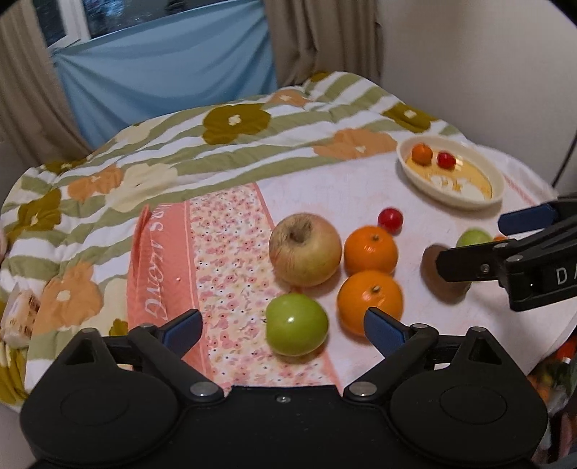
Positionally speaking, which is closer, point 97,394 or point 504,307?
point 97,394

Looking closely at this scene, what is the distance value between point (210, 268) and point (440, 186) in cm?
36.2

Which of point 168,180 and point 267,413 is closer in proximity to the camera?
point 267,413

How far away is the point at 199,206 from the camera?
38.9cm

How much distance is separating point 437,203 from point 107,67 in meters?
1.592

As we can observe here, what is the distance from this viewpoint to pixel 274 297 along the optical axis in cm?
28.1

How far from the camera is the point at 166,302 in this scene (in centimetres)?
26.8

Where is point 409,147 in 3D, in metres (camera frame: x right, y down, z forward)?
(0.224, -0.184, 0.417)

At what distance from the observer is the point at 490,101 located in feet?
2.414

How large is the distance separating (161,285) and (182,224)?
11.1 cm

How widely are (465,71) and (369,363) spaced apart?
1264 mm

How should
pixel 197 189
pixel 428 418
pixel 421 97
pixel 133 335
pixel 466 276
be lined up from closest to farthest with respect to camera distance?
pixel 428 418 → pixel 133 335 → pixel 466 276 → pixel 197 189 → pixel 421 97

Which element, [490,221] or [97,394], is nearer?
[97,394]

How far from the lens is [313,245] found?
24.5cm

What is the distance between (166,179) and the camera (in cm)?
76.5

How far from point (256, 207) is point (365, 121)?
720 mm

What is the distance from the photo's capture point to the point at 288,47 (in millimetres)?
1070

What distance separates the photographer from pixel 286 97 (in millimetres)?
1092

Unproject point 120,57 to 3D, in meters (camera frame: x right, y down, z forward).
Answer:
(-0.864, -1.019, 0.941)

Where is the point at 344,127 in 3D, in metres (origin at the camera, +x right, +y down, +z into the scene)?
(0.215, -0.440, 0.869)

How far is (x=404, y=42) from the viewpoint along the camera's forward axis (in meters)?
0.983

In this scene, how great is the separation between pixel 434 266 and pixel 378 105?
1.038 meters

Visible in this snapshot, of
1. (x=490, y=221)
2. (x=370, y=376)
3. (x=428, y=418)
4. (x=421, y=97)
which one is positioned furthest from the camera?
(x=421, y=97)
